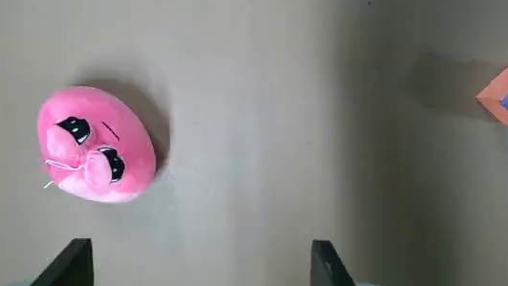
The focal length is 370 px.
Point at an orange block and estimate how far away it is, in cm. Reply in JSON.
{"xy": [497, 92], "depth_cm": 52.1}
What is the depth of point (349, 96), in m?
0.578
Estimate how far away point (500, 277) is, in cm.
60.2
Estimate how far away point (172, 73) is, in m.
0.599
